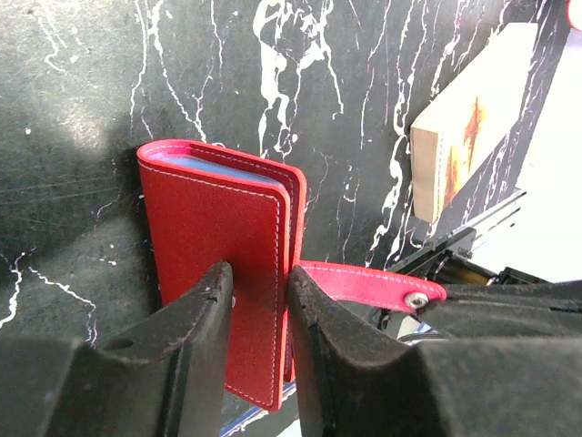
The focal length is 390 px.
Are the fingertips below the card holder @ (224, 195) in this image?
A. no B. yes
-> B
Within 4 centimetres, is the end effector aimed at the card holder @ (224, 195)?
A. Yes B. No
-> A
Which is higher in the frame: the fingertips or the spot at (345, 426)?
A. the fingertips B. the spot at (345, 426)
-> A
